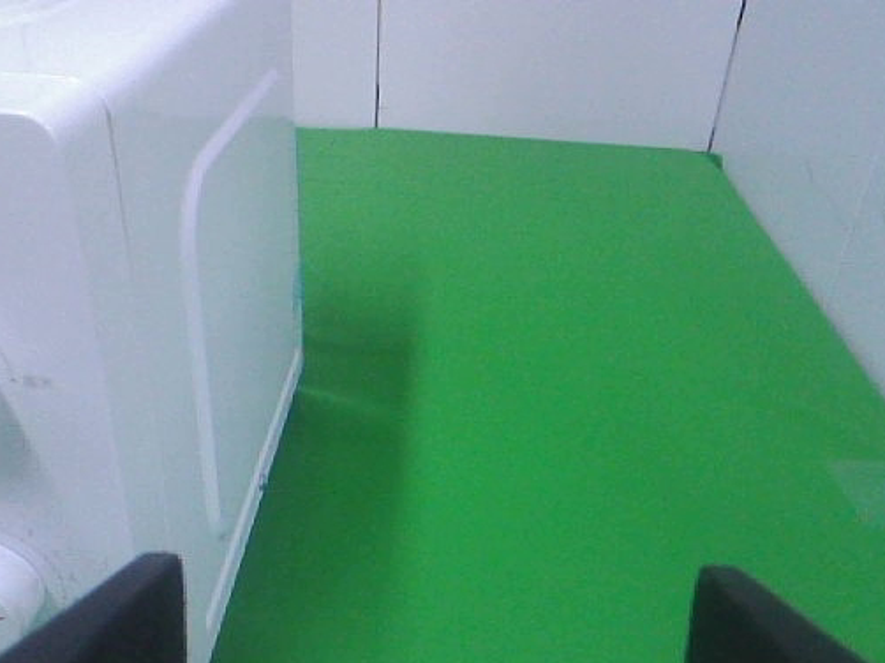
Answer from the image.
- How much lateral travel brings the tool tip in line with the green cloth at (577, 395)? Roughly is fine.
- Right 9 centimetres.
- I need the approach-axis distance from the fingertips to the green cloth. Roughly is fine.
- 42 centimetres.
